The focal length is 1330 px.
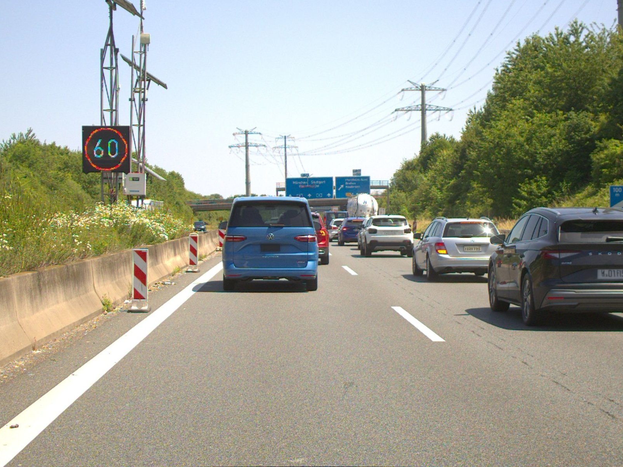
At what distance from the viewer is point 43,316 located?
15.3m

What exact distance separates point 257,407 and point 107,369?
9.68 ft

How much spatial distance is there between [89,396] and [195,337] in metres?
5.40

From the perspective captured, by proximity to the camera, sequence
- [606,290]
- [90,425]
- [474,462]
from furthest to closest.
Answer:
[606,290]
[90,425]
[474,462]

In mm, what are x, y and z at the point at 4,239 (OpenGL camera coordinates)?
(-3518, -70, -15263)

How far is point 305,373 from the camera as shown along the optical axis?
1284 cm

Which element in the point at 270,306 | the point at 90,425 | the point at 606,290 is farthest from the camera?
the point at 270,306

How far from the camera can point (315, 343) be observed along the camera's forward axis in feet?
51.8

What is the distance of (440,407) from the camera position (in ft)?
34.7

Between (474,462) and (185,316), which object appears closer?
(474,462)

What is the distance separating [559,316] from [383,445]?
8992mm

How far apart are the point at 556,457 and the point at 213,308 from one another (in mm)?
13360

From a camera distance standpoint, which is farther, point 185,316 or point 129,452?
point 185,316

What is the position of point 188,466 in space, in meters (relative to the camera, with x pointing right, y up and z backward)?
(-0.74, -1.40, -8.06)

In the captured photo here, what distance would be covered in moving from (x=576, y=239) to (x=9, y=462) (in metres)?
10.5

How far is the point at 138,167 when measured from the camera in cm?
3159

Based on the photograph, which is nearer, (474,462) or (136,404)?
(474,462)

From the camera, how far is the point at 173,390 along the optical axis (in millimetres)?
11433

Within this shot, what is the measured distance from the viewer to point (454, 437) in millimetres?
9110

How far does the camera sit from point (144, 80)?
36644 mm

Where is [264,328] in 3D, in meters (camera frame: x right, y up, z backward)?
(-0.62, -1.25, -17.77)

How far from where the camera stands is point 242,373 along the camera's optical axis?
1290cm

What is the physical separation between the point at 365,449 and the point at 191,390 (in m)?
3.10
